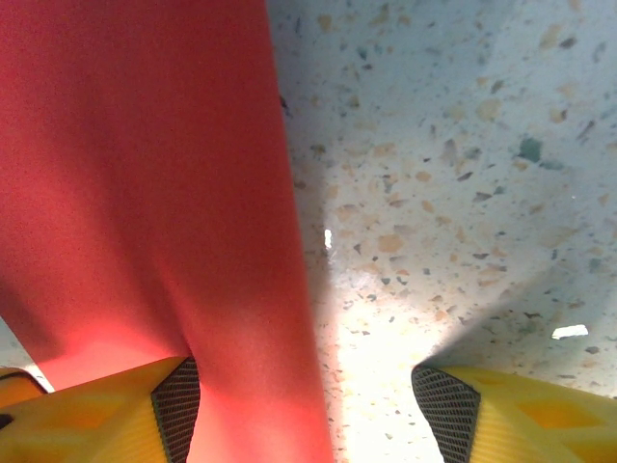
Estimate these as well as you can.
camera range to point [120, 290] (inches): 3
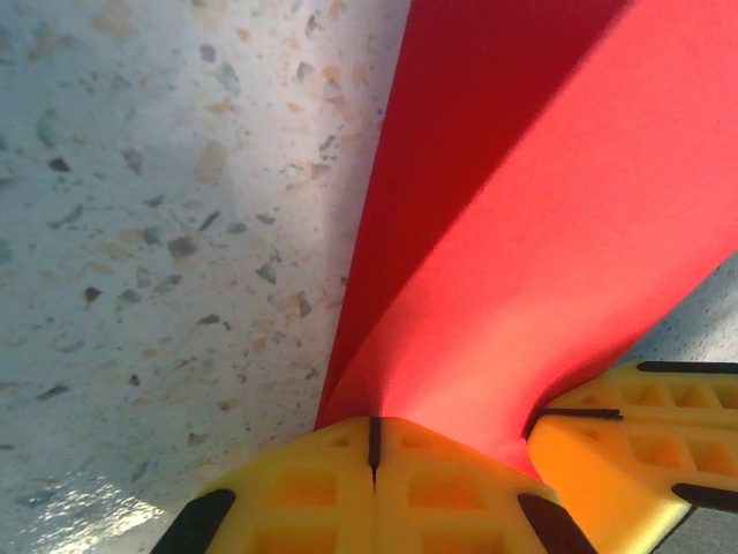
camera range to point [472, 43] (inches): 2
